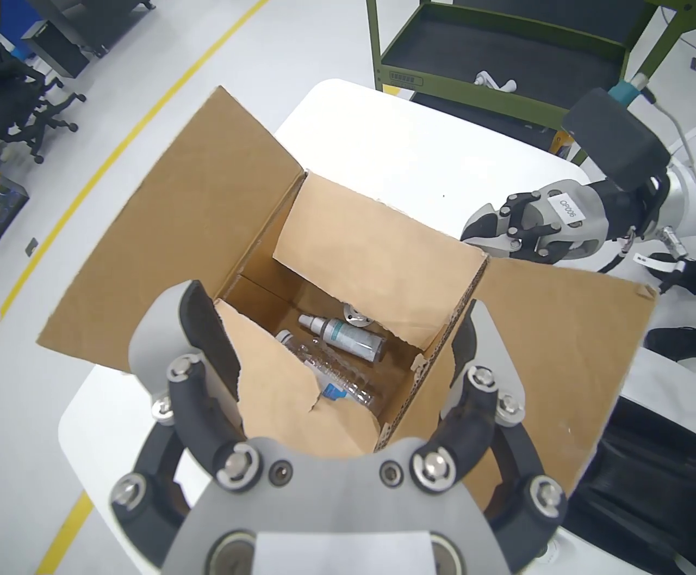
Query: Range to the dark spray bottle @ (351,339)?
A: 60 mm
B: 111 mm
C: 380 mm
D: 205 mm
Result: C
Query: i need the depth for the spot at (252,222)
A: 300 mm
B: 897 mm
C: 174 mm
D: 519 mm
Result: A
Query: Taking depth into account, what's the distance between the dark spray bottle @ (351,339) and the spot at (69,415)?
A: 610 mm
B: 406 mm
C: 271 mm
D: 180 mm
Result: A
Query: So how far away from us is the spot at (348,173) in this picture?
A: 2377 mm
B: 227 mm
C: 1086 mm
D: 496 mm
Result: D
